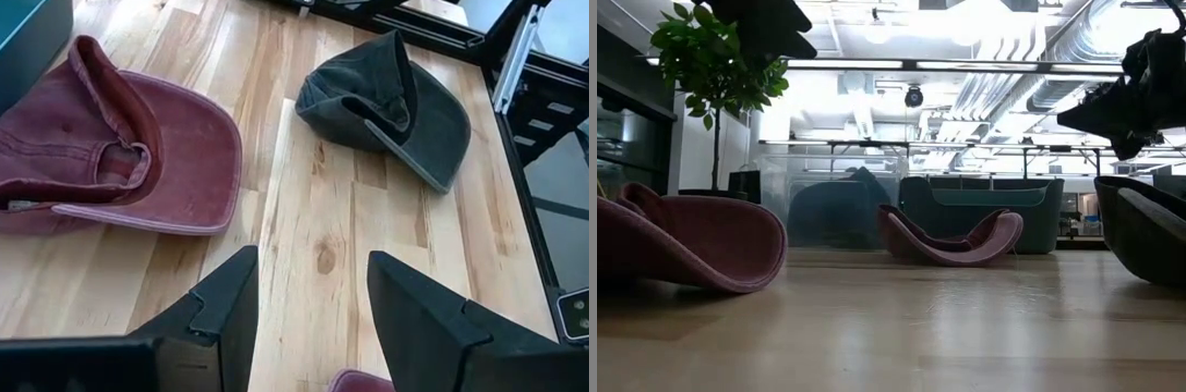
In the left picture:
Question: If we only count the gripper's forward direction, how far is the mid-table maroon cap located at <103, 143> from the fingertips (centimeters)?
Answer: Roughly 24.0 centimeters ahead of the tips.

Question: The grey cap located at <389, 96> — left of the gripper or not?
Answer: no

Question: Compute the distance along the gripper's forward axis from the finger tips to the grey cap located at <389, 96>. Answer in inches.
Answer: Around 16.0 inches forward.

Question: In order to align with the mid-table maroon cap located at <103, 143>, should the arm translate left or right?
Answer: Left for the mid-table maroon cap located at <103, 143>.

